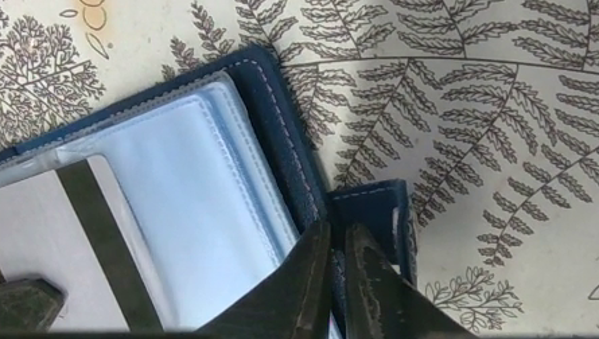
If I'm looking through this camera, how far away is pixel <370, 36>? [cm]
13.5 centimeters
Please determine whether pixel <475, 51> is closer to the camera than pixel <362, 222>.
Yes
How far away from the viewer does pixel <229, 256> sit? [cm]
17.0 centimeters
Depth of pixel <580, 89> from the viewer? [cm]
11.9 centimeters
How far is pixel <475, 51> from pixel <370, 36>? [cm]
2.5 centimeters
